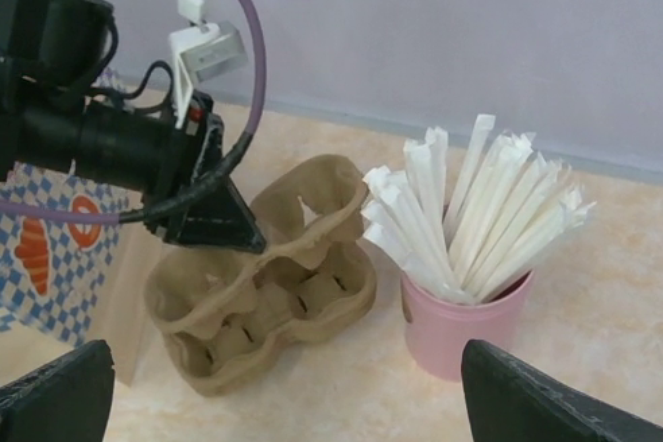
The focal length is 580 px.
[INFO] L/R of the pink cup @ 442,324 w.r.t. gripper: right
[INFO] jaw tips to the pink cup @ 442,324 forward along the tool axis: 195 millimetres
